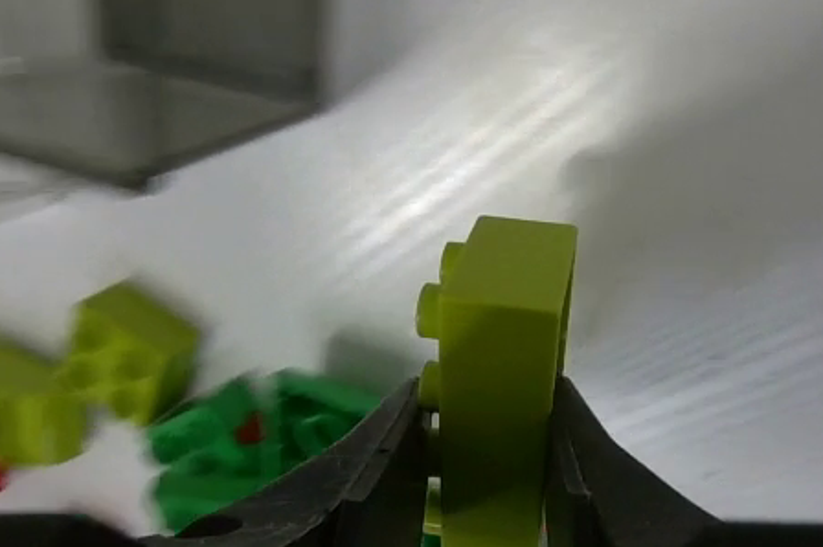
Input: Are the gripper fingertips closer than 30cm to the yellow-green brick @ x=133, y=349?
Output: Yep.
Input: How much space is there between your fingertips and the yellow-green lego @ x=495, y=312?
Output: 4.2cm.
